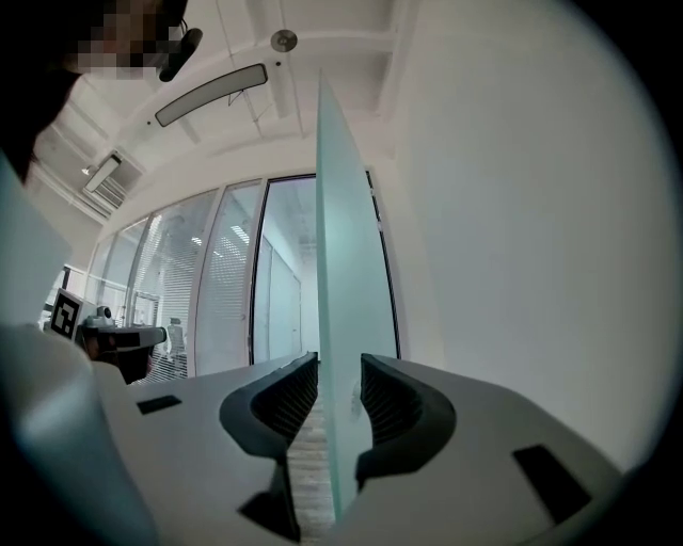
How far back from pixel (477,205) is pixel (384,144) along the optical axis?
85 centimeters.
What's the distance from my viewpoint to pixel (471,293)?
64 centimeters.
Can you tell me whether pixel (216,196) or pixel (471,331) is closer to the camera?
Pixel (471,331).
